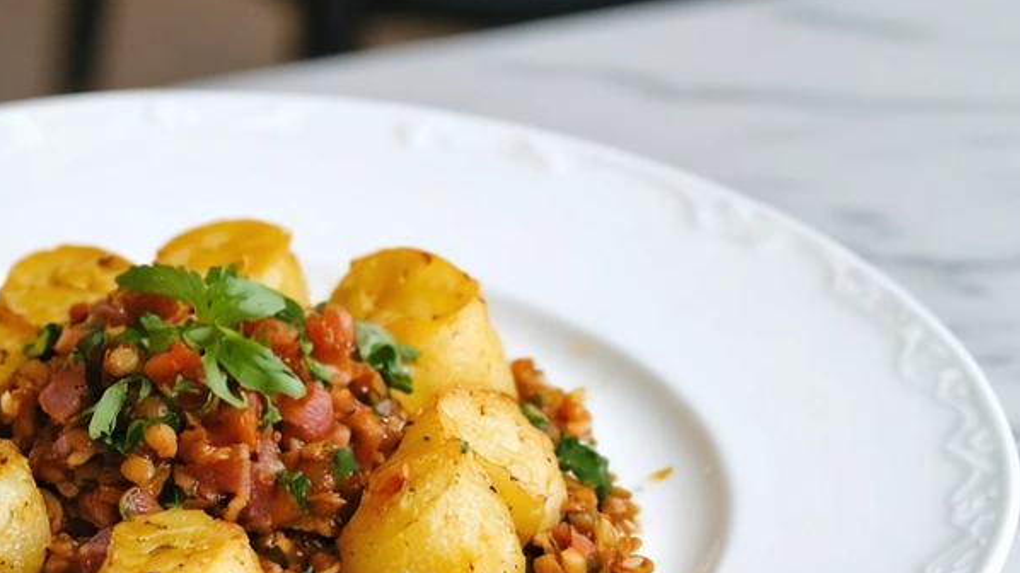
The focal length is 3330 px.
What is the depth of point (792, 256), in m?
0.680
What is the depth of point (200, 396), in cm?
59.0
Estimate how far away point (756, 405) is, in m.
0.639
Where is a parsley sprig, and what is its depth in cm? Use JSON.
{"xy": [219, 328], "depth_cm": 59.2}
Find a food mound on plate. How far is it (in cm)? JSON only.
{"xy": [202, 497], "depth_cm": 59.0}
